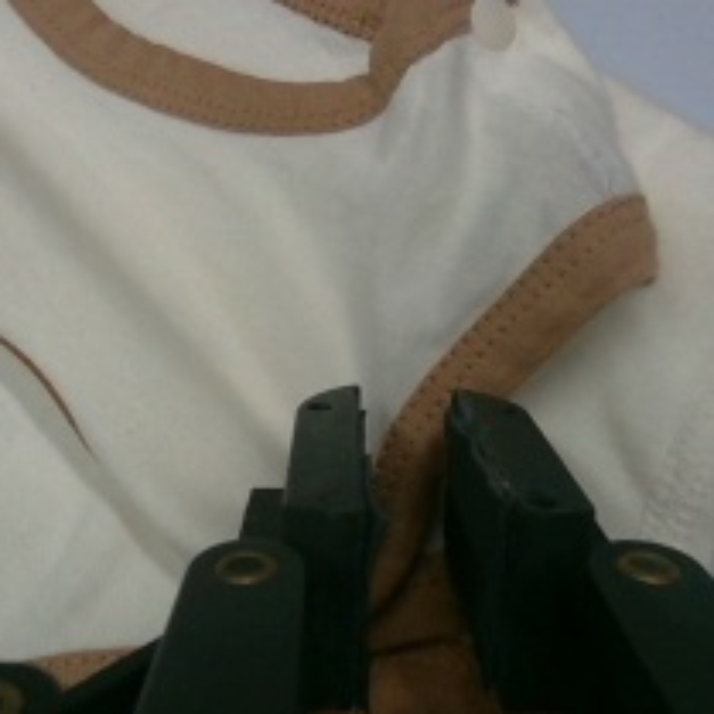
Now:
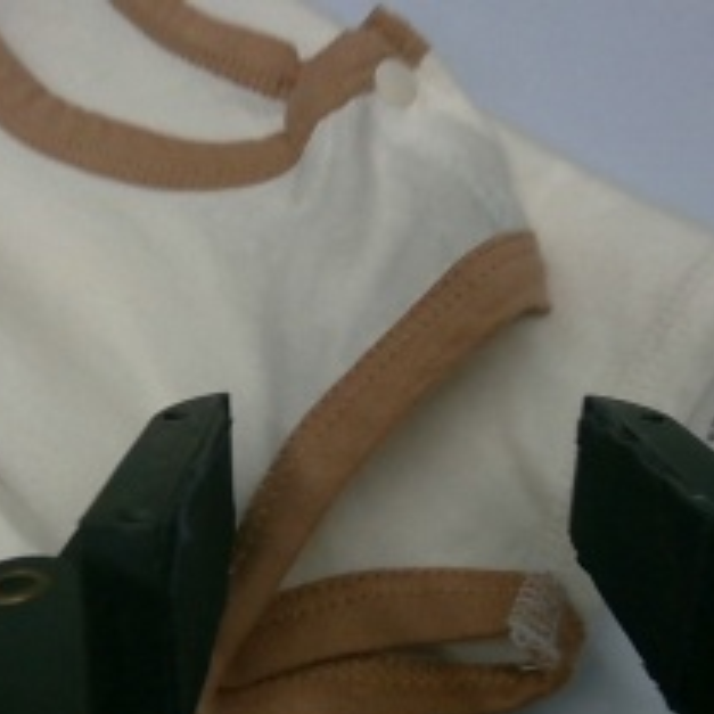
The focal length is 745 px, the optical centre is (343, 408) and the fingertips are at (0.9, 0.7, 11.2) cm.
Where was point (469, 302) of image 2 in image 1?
[573, 282]
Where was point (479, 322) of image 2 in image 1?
[583, 306]
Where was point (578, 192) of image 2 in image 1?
[689, 149]
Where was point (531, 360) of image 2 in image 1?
[635, 332]
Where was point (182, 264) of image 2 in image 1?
[259, 217]
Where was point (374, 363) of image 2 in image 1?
[471, 350]
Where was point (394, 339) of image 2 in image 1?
[491, 324]
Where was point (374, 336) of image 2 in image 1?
[470, 318]
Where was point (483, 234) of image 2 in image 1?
[590, 201]
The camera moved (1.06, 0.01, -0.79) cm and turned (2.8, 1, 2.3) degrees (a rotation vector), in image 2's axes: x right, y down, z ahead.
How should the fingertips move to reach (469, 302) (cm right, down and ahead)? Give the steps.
Match in image 1: (573, 282)
Lens distortion: small
With the camera's turn undone = (573, 282) rotated by (-2.8, -1, -2.3) degrees = (553, 311)
Disparity in x = 553 − 469 = 84 px
Pixels from centre = 553 − 343 = 210 px
Depth = (focal length × move right − pixels from centre × move ahead) / disparity = (745 × 1.06 − 210 × (-0.79)) / 84 = (789.7 − (-165.9)) / 84 = 955.6 / 84 = 11.4 cm
Right of the camera = (x − centre x) × depth / focal length = (469 − 343) × 11.4 / 745 = 1.9 cm
Down from the camera = (y − centre y) × depth / focal length = (302 − 408) × 11.4 / 745 = -1.6 cm
From the fingertips = (right, down, depth) − fingertips = (1.9, -1.6, 11.4) − (0.9, 0.7, 11.2) = (1.0, -2.3, 0.2) cm
Between the fingers? no
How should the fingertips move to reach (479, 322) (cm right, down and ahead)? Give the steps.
Match in image 1: (583, 306)
Lens distortion: small
With the camera's turn undone = (583, 306) rotated by (-2.8, -1, -2.3) degrees = (564, 334)
Disparity in x = 564 − 479 = 85 px
Pixels from centre = 564 − 343 = 221 px
Depth = (focal length × move right − pixels from centre × move ahead) / disparity = (745 × 1.06 − 221 × (-0.79)) / 85 = (789.7 − (-174.59)) / 85 = 964.29 / 85 = 11.3 cm
Right of the camera = (x − centre x) × depth / focal length = (479 − 343) × 11.3 / 745 = 2.1 cm
Down from the camera = (y − centre y) × depth / focal length = (322 − 408) × 11.3 / 745 = -1.3 cm
From the fingertips = (right, down, depth) − fingertips = (2.1, -1.3, 11.3) − (0.9, 0.7, 11.2) = (1.2, -2.0, 0.1) cm
Between the fingers? no
